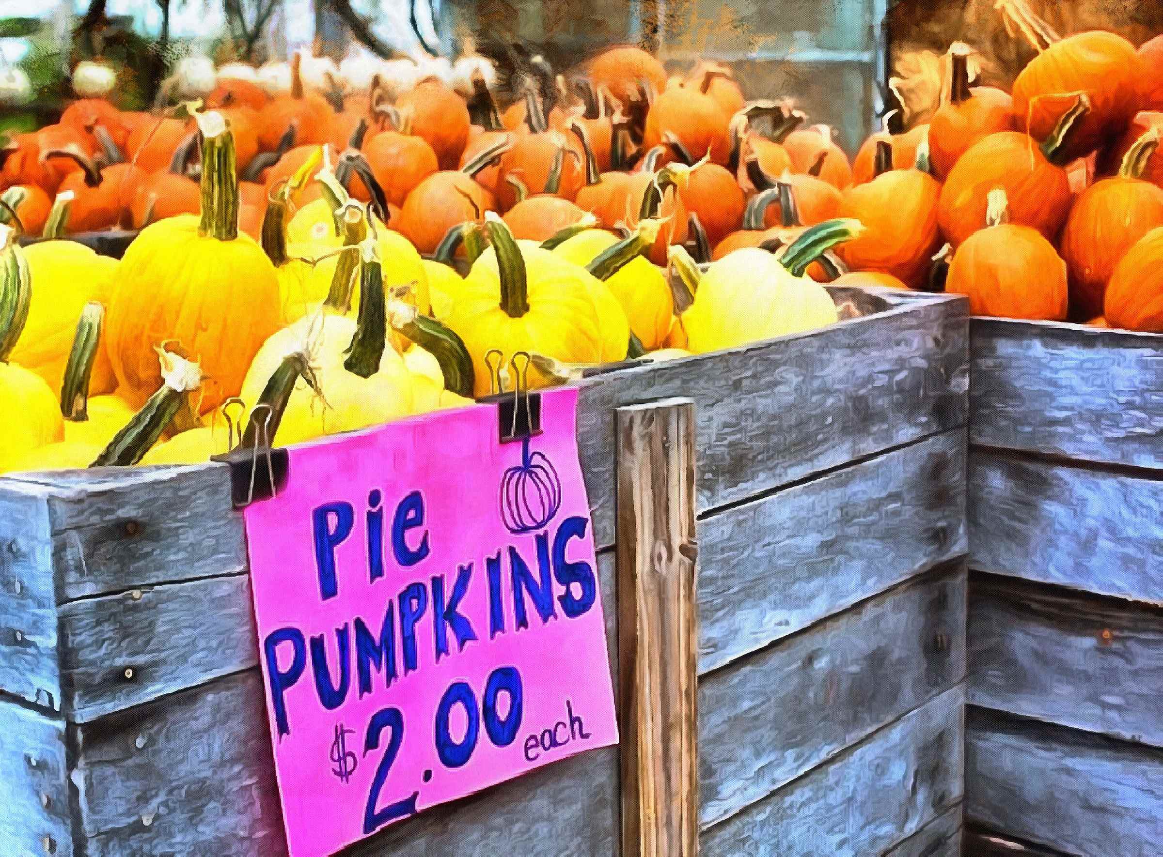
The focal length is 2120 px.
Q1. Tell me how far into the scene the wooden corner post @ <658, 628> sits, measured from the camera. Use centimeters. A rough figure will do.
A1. 159 cm

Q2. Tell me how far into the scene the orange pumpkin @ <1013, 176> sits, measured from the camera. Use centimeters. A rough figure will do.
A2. 203 cm

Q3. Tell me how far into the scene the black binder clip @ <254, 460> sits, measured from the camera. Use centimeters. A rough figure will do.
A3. 131 cm

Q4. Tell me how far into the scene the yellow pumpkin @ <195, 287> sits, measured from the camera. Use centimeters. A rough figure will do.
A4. 149 cm

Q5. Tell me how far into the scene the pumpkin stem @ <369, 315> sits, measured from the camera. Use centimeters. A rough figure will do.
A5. 143 cm

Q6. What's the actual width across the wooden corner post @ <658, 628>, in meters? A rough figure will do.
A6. 0.06 m

